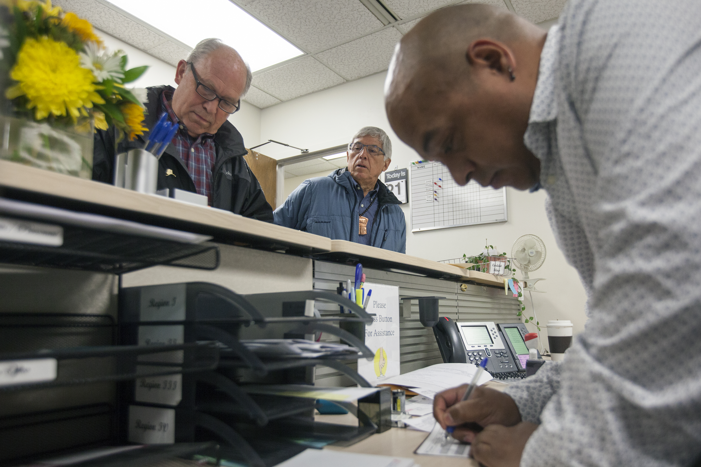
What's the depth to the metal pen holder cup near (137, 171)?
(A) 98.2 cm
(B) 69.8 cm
(A) 98.2 cm
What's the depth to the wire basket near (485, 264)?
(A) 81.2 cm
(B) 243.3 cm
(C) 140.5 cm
(B) 243.3 cm
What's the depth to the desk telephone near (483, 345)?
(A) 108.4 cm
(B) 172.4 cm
(B) 172.4 cm
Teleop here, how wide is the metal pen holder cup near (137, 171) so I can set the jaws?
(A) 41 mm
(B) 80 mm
(B) 80 mm
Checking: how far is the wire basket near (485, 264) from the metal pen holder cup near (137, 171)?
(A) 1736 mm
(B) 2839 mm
(A) 1736 mm
